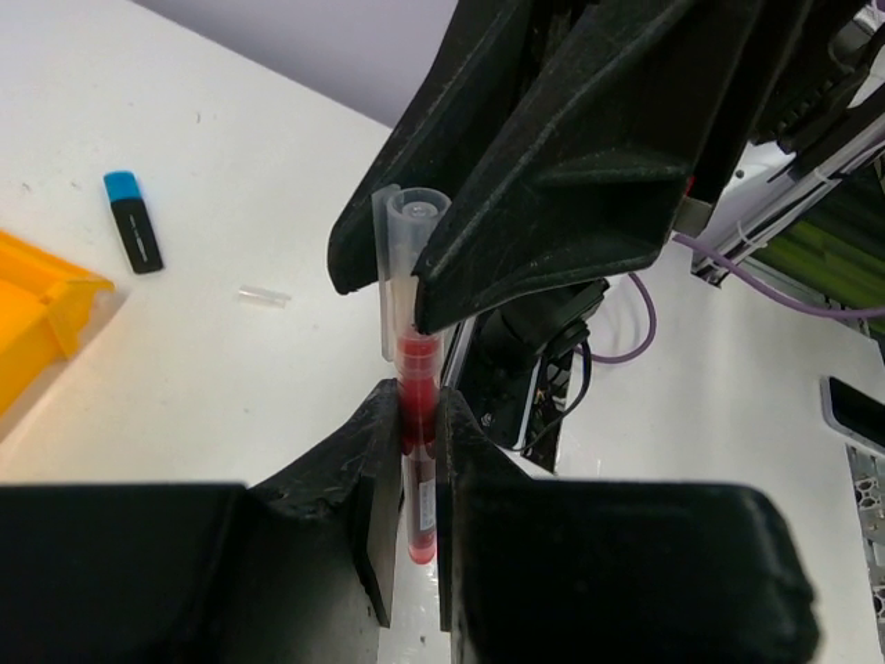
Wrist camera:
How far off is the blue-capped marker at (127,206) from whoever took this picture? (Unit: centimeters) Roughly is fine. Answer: About 48 cm.
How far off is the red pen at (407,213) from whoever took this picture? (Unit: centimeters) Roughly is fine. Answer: About 10 cm.
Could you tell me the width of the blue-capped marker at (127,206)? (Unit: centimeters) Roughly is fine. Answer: That'd be about 3 cm.
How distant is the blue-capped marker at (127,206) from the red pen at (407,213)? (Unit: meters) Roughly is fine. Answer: Approximately 0.48 m.
